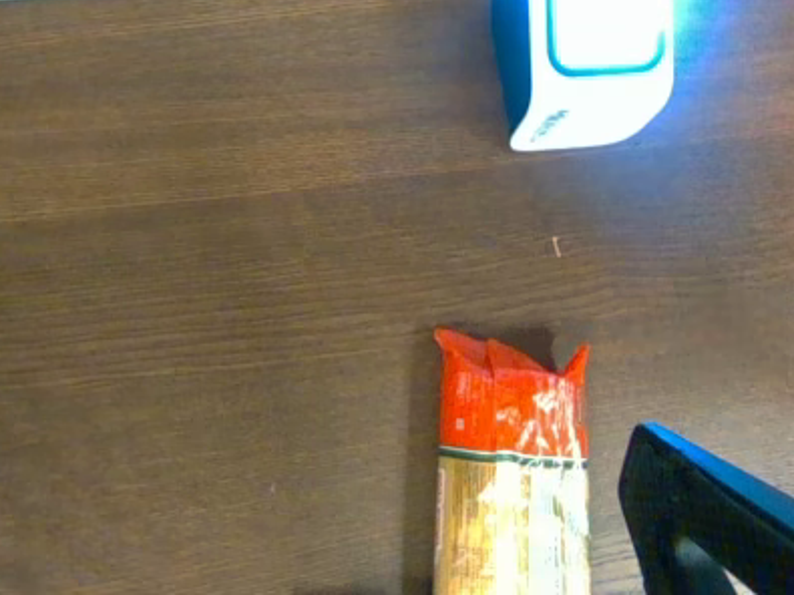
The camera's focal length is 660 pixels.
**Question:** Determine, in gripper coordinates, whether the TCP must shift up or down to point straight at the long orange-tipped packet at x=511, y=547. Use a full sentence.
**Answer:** In gripper coordinates, the vertical direction toward the long orange-tipped packet at x=511, y=547 is down.

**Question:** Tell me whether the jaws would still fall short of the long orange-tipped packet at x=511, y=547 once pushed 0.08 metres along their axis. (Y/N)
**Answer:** Y

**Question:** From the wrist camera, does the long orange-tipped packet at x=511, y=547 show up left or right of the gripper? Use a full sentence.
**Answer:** To grasp the long orange-tipped packet at x=511, y=547, the jaws have to slide right.

